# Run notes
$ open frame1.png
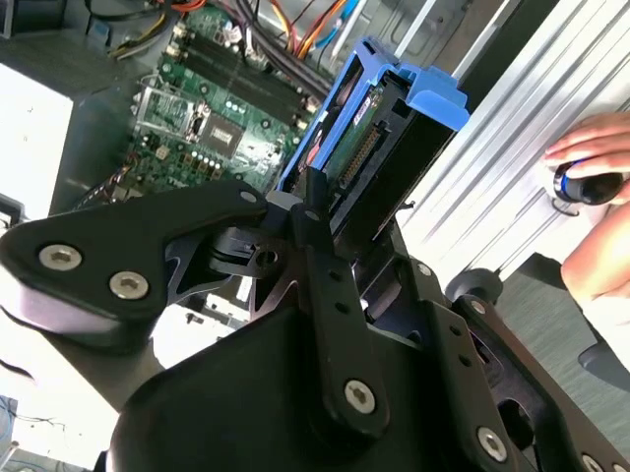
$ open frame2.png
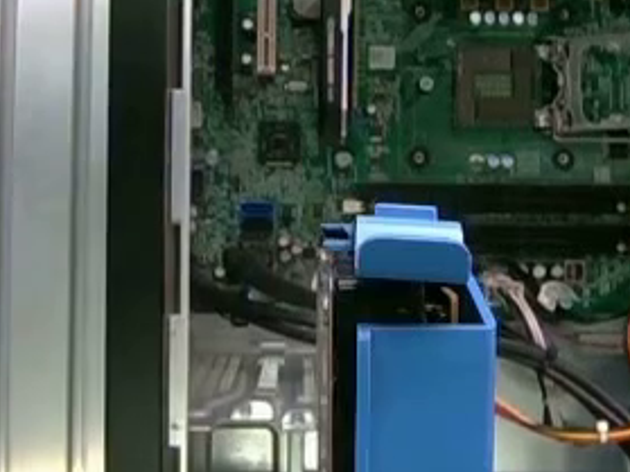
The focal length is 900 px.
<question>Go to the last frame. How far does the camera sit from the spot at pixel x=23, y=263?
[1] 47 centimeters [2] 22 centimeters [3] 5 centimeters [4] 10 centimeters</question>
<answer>1</answer>
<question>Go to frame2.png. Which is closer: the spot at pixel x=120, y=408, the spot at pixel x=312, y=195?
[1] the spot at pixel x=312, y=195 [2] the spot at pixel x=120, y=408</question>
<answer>2</answer>
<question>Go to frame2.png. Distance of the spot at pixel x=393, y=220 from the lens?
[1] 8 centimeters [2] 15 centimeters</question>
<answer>2</answer>
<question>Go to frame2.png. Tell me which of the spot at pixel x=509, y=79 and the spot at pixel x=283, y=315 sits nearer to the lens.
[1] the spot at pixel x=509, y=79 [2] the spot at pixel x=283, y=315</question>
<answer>2</answer>
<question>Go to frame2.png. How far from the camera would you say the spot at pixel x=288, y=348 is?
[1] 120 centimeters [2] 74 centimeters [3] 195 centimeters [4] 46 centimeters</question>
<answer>4</answer>
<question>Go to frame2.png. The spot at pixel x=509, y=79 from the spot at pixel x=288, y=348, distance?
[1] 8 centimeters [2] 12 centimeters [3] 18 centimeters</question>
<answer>3</answer>
